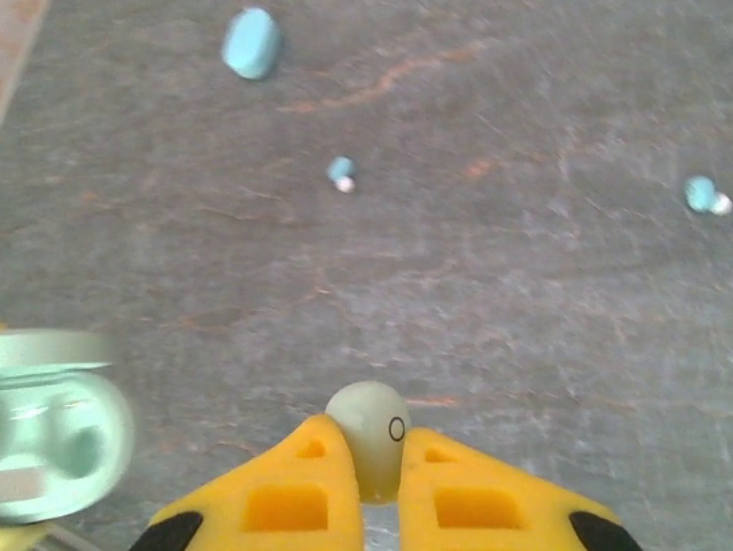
(1) How do the pale blue oval case located at [251, 43] and the table located at [511, 288] compare, which is closer to the camera?
Solution: The table
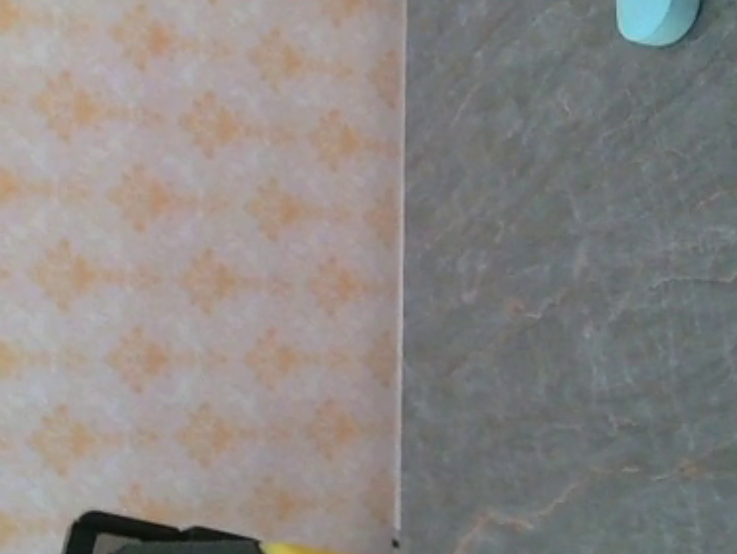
(2) How do pixel [621, 151] and pixel [323, 149] compare, which is closer to the camera?
Solution: Pixel [621, 151]
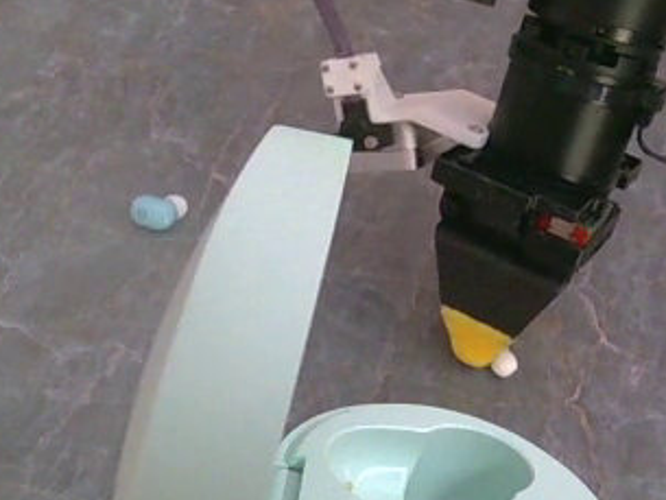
(3) How do pixel [632, 291] and pixel [378, 153] compare, which is closer to the camera?
Solution: Pixel [378, 153]
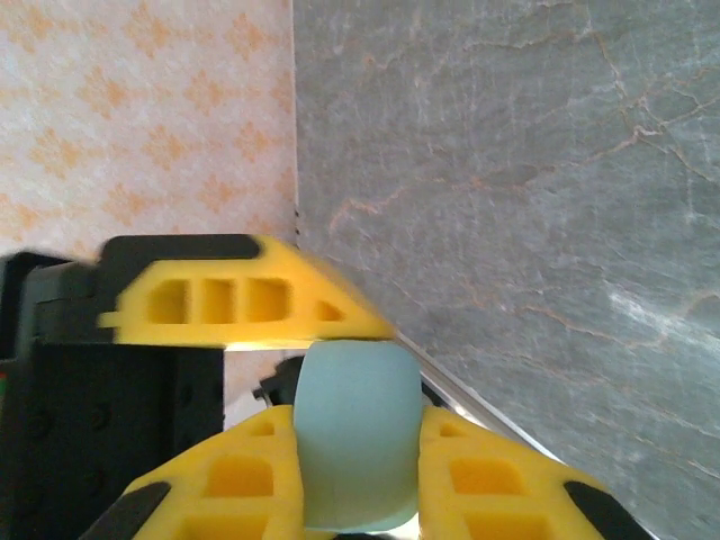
(4) How do pixel [277, 438] and pixel [390, 194] compare, which is closer to the camera?
Solution: Pixel [277, 438]
